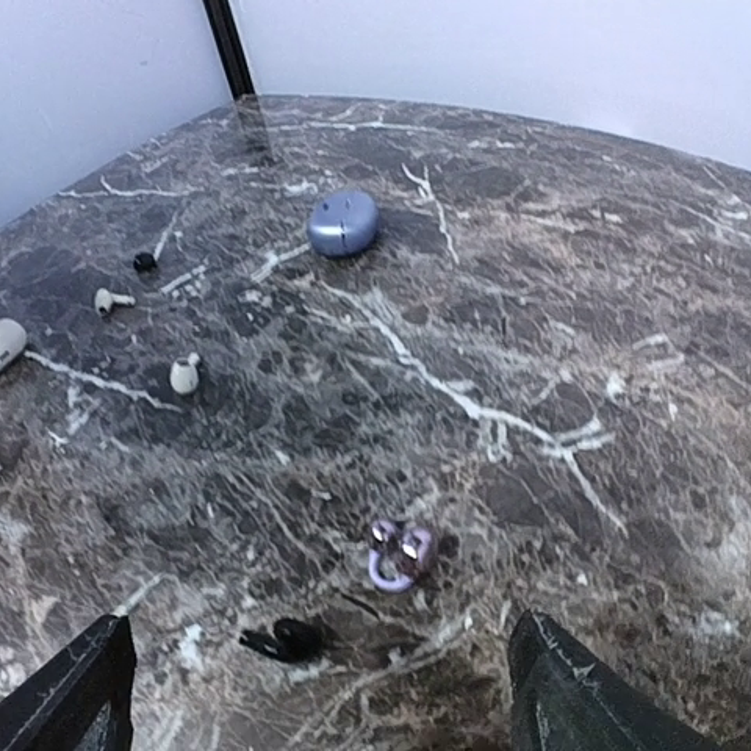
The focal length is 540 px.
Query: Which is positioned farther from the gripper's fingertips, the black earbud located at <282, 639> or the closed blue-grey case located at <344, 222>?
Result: The closed blue-grey case.
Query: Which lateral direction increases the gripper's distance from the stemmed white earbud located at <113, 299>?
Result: Right.
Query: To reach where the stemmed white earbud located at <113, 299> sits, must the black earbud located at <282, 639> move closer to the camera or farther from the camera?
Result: Farther.
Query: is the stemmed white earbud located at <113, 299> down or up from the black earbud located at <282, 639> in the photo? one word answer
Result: Up.
